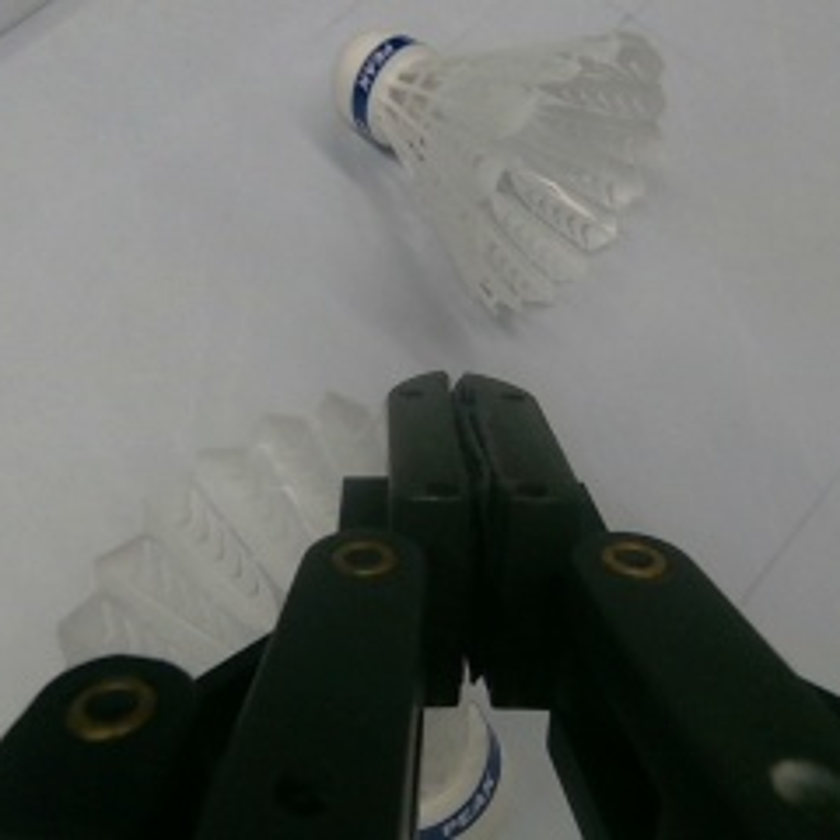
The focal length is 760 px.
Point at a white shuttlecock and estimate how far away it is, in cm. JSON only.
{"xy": [516, 131], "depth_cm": 14.1}
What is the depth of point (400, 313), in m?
0.19
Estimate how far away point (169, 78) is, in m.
0.21
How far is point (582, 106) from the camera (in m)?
0.17
